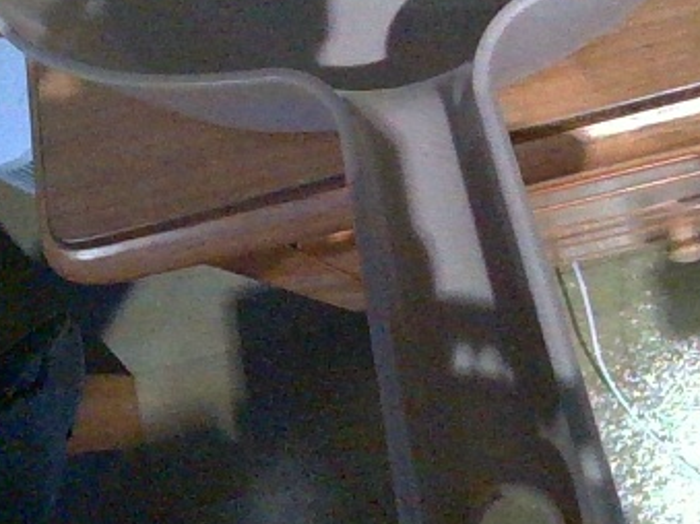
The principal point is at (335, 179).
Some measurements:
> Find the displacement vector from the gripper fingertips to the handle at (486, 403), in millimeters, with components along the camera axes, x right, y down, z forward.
(16, 15, 32)
